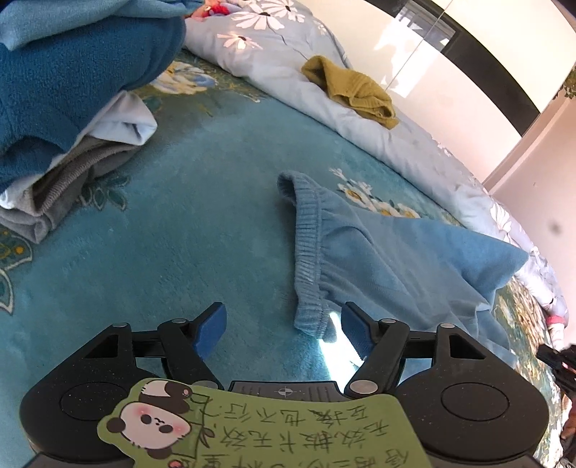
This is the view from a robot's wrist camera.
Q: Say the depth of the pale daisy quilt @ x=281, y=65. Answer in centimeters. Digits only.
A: 51
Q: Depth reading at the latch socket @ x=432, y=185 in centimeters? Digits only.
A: No latch socket in view.
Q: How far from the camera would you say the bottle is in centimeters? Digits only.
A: No bottle visible.
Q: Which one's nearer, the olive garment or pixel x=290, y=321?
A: pixel x=290, y=321
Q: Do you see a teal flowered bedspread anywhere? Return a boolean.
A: True
